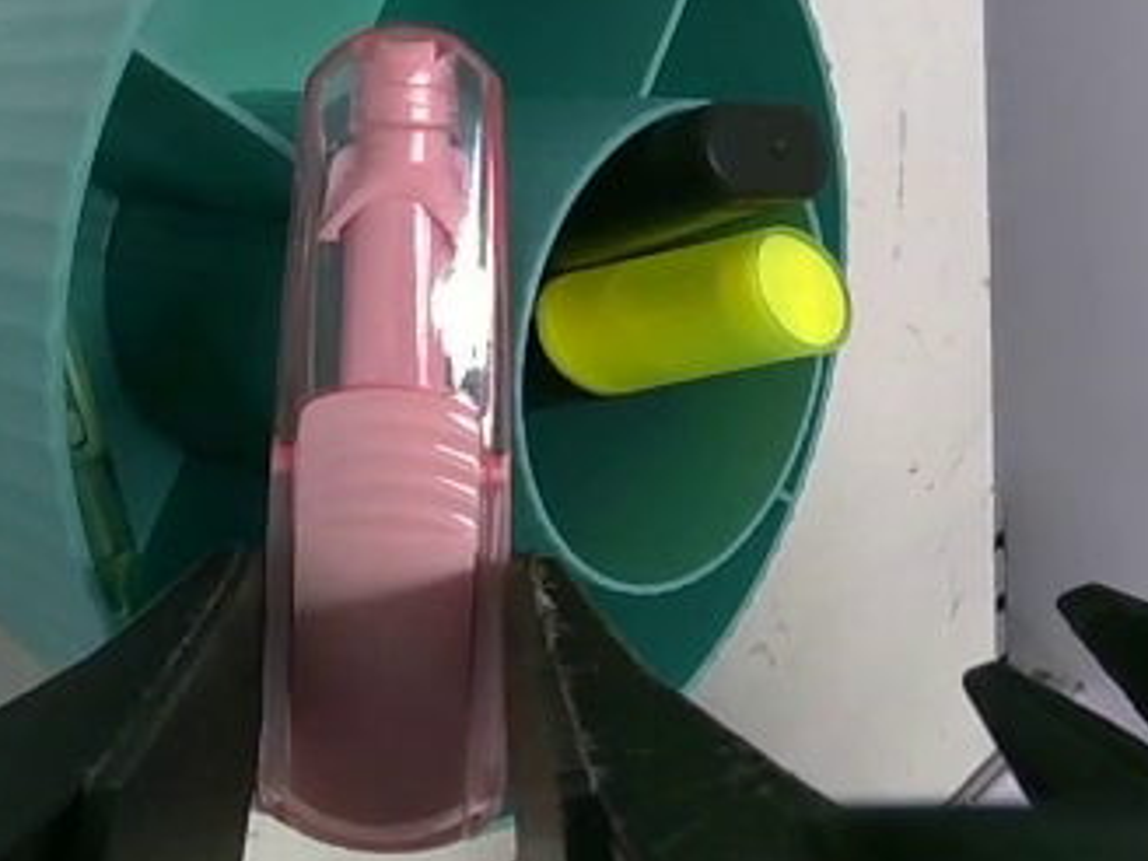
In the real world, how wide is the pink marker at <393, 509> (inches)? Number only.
0.9
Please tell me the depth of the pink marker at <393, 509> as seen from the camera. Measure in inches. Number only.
5.5
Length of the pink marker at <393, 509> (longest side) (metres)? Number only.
0.085
